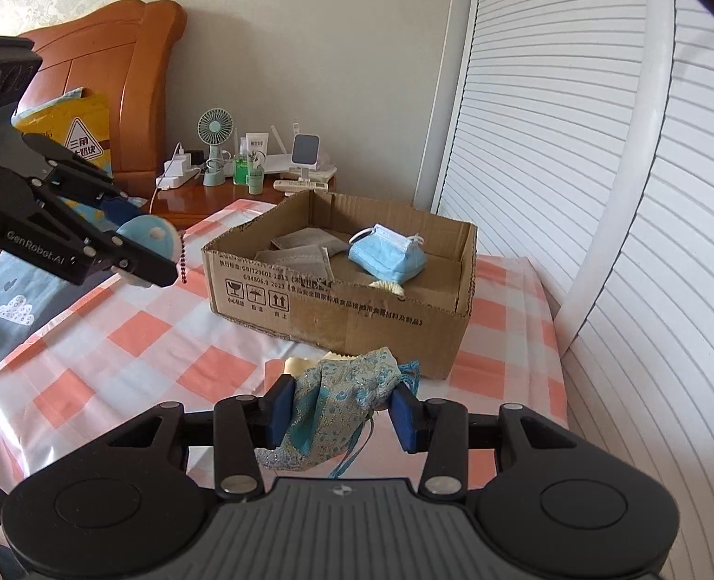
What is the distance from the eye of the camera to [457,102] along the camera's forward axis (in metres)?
0.905

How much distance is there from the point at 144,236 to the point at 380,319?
190 millimetres

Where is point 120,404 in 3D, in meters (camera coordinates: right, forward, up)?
(-0.201, 0.233, -0.096)

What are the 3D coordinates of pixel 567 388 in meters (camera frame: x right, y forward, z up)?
(0.284, 0.389, -0.128)

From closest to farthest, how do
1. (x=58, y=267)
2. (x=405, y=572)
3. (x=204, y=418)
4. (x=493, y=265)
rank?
(x=405, y=572) → (x=204, y=418) → (x=58, y=267) → (x=493, y=265)

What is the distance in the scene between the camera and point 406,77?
910 millimetres

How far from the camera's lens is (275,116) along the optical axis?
952mm

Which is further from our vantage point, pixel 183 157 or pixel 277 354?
pixel 183 157

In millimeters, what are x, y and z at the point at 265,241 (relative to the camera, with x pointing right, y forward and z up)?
(-115, 424, 61)

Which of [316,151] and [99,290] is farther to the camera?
[316,151]

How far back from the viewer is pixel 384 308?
10.96 inches

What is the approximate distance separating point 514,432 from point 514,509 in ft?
0.100

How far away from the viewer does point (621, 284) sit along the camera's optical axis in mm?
314

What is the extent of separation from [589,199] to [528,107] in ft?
0.885

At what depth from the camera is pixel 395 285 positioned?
1.234ft

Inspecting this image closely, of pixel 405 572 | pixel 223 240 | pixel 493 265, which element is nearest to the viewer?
pixel 405 572

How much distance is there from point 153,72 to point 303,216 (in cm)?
68.5

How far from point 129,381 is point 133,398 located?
0.85 inches

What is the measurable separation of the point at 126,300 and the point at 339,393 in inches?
13.58

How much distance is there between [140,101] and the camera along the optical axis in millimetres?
693

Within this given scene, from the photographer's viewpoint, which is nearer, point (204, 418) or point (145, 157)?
point (204, 418)

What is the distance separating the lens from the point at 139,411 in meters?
0.234

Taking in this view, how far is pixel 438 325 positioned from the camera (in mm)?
270
